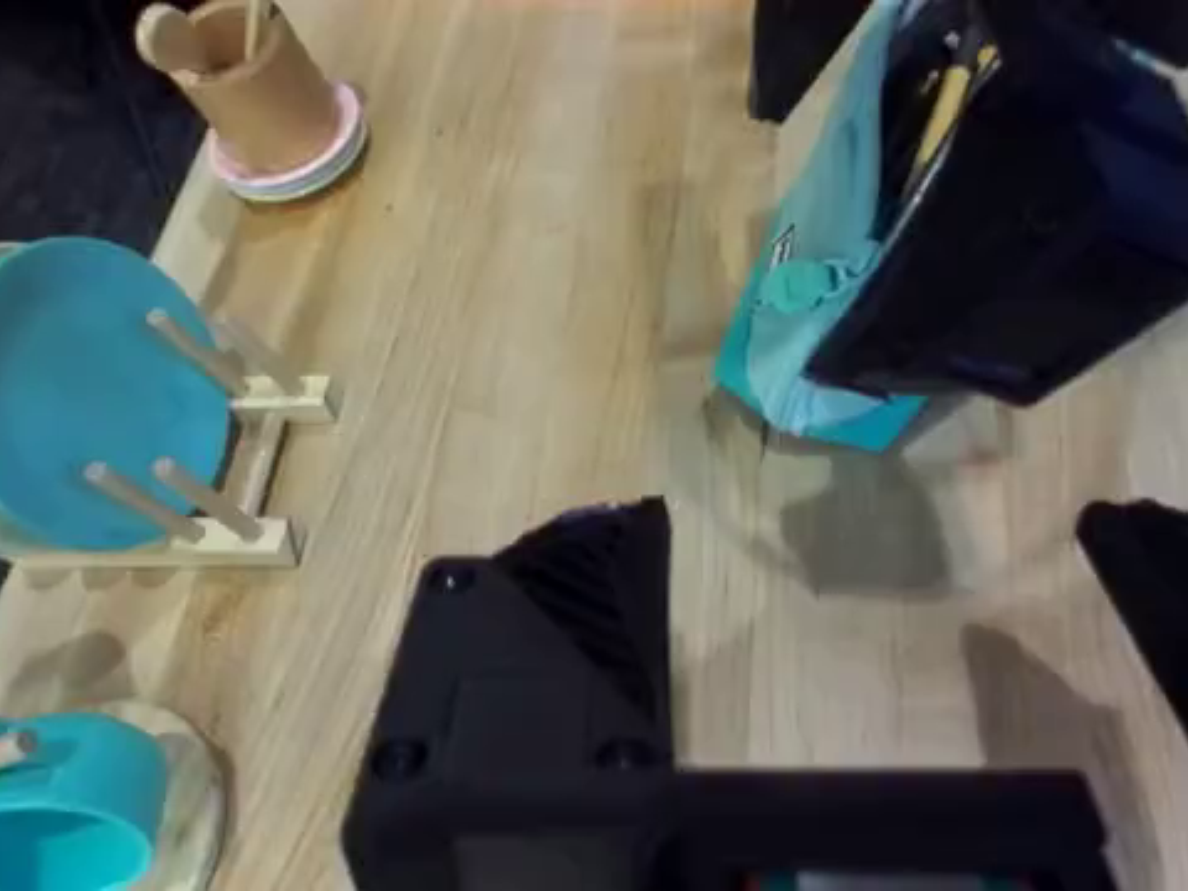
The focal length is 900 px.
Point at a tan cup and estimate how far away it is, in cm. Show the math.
Location: (266, 102)
Opposite edges: (205, 117), (306, 50)
Apparent size = √((306 − 205)² + (117 − 50)²) = 121 px
True size ≈ 5.6 cm
Distance from the camera = focal length × true size ÷ apparent size = 900 × 5.6 ÷ 121 = 41.7 cm
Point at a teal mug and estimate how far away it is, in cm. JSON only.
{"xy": [33, 827], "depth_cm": 26.8}
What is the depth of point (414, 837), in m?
0.101
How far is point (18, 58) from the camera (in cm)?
201.4
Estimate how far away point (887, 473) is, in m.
0.349
